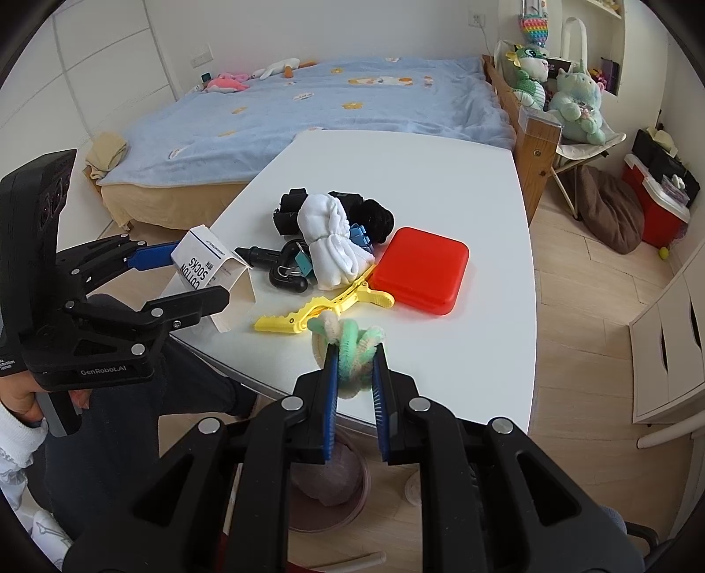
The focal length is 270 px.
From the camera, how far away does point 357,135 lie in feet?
1.24

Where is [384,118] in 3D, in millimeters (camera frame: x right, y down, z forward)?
(71, -366, 510)

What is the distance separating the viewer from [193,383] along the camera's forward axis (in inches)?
14.01

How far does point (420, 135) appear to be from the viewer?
35.7 centimetres

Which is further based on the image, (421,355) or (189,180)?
(189,180)

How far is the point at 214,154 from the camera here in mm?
587

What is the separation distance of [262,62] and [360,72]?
816 mm

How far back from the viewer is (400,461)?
2.64 inches

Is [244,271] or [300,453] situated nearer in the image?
[300,453]

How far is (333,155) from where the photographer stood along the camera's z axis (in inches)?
13.60

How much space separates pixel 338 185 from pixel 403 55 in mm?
1346

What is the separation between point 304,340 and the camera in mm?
193

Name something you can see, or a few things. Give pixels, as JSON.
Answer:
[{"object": "yellow clip", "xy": [324, 304]}]

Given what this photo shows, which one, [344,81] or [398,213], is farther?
[344,81]

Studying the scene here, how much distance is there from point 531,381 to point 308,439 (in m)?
0.16

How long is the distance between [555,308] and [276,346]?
83.5 cm

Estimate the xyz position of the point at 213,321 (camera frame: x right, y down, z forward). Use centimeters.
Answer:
(-10.0, 2.6, 17.6)

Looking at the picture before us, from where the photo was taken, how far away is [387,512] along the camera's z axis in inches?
17.49
